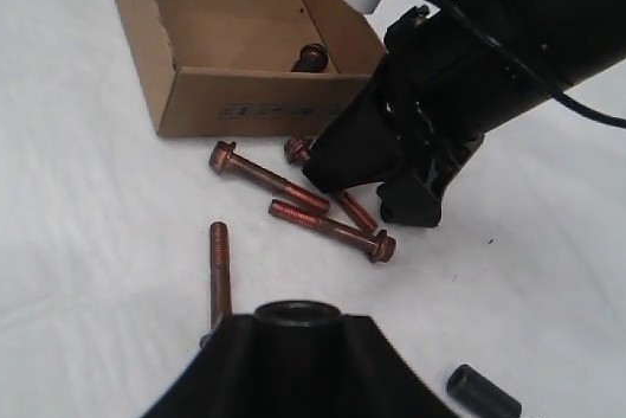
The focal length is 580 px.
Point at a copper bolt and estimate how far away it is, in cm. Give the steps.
Location: (379, 248)
Edge pixels: (279, 200), (393, 253)
Size in the image = sqrt((393 - 279)^2 + (253 - 200)^2) = 126 px
Physical size ≈ 7.1 cm
Depth = focal length * physical size / size in the image = 580 * 7.1 / 126 = 32.7 cm
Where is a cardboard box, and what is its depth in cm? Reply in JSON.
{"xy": [218, 14], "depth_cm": 40.3}
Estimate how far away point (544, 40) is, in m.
0.220
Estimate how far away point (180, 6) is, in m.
0.392
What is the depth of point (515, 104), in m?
0.240
